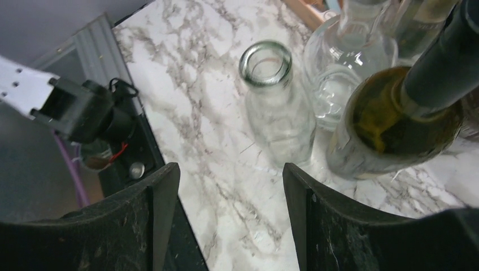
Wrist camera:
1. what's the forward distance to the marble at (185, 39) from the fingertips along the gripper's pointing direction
37.3 cm
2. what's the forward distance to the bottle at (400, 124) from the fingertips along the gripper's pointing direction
2.3 cm
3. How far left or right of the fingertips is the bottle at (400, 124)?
Right by 10.6 cm
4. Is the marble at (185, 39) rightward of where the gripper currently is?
No
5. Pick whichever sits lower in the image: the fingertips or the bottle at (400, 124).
The fingertips
